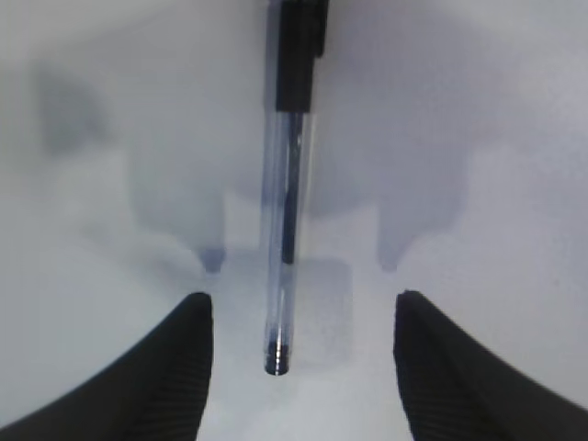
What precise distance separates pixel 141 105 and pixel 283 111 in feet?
0.138

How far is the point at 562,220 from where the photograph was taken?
13.9cm

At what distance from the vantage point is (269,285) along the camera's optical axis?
144mm

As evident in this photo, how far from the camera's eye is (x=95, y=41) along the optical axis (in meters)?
0.130

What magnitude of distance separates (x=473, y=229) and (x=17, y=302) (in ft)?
0.478

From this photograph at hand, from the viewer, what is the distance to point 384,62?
131 mm

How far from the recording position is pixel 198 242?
5.57 inches

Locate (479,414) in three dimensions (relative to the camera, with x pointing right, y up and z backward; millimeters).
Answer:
(28, -31, -68)

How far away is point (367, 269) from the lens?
143 millimetres

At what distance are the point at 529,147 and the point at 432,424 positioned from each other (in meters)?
0.086

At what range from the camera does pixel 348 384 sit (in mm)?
151

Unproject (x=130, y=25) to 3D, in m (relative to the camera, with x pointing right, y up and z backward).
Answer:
(-0.046, 0.051, -0.129)

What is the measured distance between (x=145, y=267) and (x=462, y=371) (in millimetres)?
100

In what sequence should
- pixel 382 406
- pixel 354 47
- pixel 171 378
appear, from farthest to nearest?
1. pixel 382 406
2. pixel 354 47
3. pixel 171 378

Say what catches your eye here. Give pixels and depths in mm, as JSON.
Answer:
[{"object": "pen", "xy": [287, 184], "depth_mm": 137}]

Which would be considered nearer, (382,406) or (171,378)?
(171,378)

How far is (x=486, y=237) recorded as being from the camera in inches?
5.54

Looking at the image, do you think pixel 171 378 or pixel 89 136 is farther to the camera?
pixel 89 136
